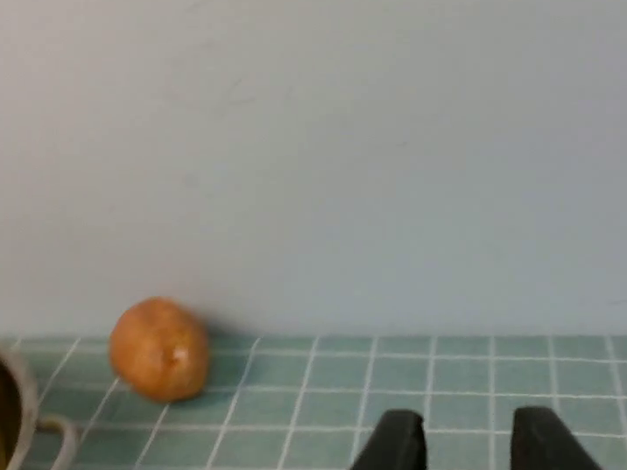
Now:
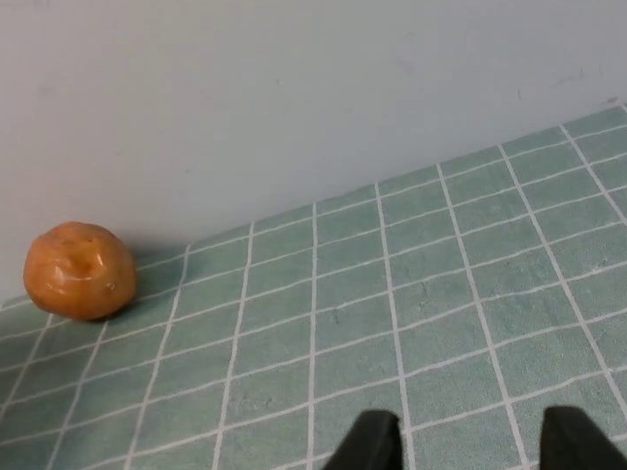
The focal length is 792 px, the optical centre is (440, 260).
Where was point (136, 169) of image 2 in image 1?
[232, 268]
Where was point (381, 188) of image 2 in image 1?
[437, 345]
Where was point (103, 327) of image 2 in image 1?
[165, 408]
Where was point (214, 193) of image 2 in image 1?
[291, 305]
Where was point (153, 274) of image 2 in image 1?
[220, 362]
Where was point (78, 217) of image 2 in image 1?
[173, 293]
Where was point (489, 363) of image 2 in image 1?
out of view
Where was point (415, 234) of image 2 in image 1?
[457, 414]
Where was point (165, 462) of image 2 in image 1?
out of view
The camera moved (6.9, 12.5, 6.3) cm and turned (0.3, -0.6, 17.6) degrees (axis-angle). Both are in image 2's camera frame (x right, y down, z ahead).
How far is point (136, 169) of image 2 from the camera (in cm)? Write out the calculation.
In image 1: (232, 268)
Lens distortion: small
With the camera's turn undone = (232, 268) rotated by (-0.3, 0.6, -17.6) degrees = (253, 333)
Disparity in y = 333 - 169 = 164 px
Pixels from centre = 333 - 260 = 73 px
Depth = (focal length * move down - pixels from centre * move ahead) / disparity = (792 * 12.5 - 73 * 6.3) / 164 = (9900 - 459.9) / 164 = 9440.1 / 164 = 57.6 cm
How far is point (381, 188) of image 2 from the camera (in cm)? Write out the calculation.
In image 1: (437, 345)
Lens distortion: small
With the camera's turn undone = (437, 345) rotated by (-0.3, 0.6, -17.6) degrees = (472, 345)
Disparity in y = 345 - 188 = 157 px
Pixels from centre = 345 - 260 = 85 px
Depth = (focal length * move down - pixels from centre * move ahead) / disparity = (792 * 12.5 - 85 * 6.3) / 157 = (9900 - 535.5) / 157 = 9364.5 / 157 = 59.6 cm
